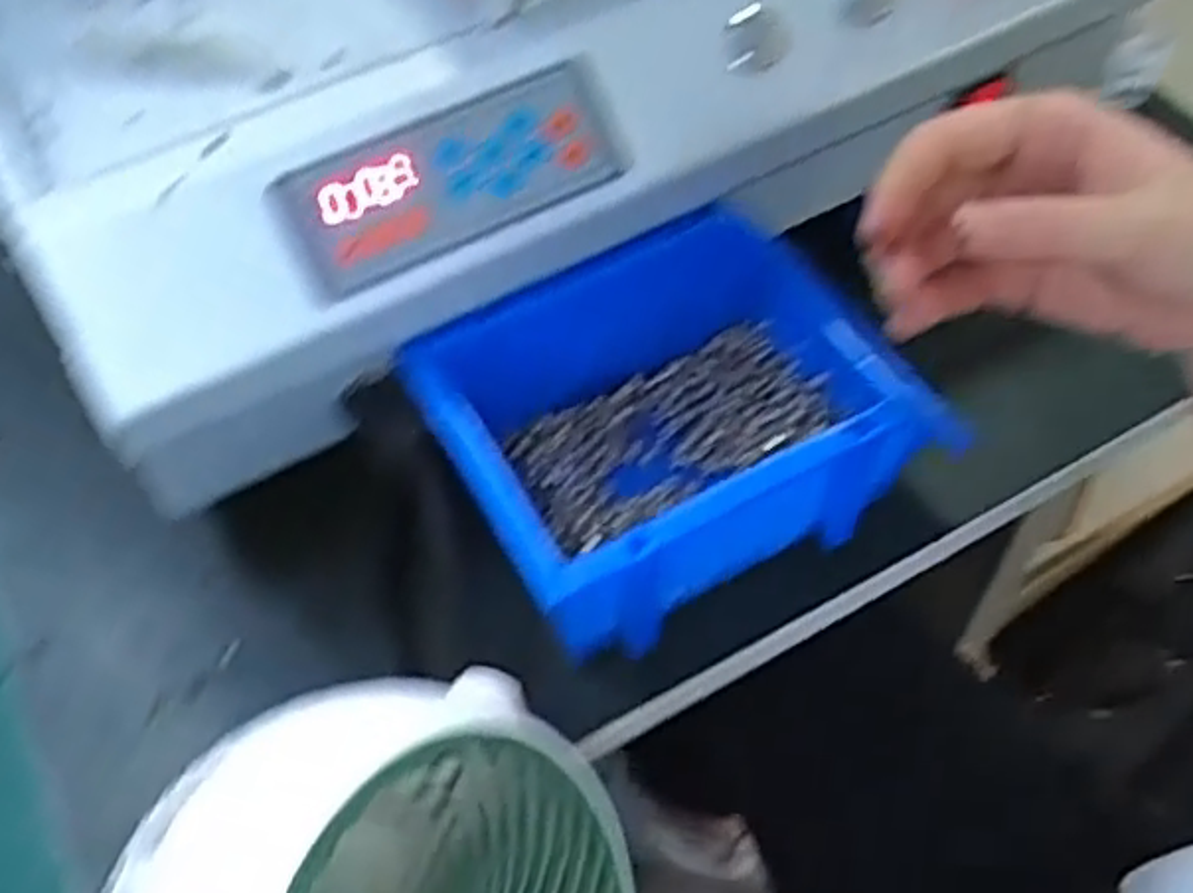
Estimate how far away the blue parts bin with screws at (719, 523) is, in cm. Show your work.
Opposite edges: (492, 531), (873, 326)
Actual size ~ 16.3 cm
Apparent size = sqrt((873 - 492)**2 + (531 - 326)**2) = 433 px
Focal length ~ 1160 px
Depth = focal length * actual size / apparent size = 1160 * 16.3 / 433 = 43.7 cm
